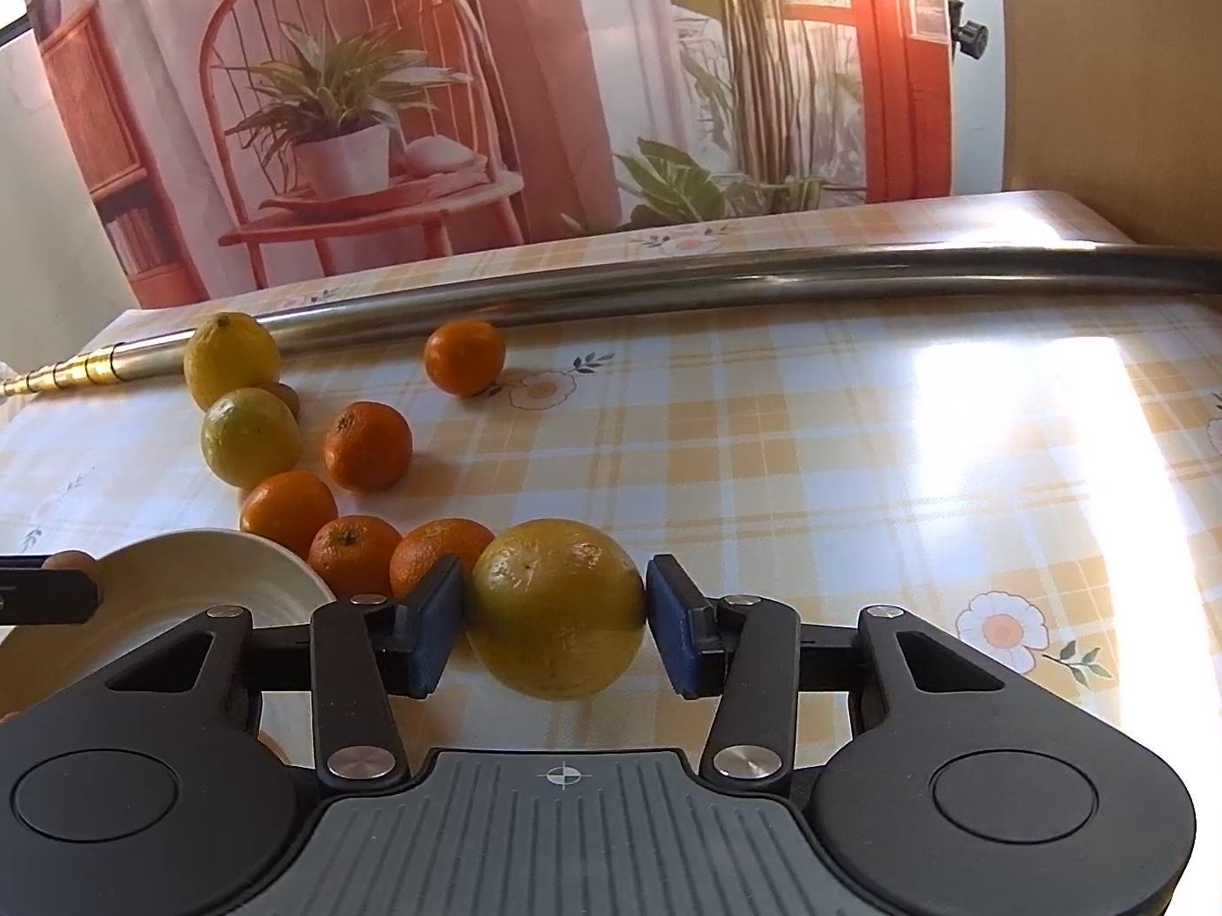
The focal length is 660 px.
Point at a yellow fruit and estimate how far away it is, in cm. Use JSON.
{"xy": [553, 590], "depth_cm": 12.3}
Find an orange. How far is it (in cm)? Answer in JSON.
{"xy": [286, 510], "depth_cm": 23.0}
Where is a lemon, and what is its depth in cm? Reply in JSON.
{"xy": [252, 439], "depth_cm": 27.2}
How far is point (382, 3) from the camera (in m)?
0.617
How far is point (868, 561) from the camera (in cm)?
18.9
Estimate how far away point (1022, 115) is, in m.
0.411
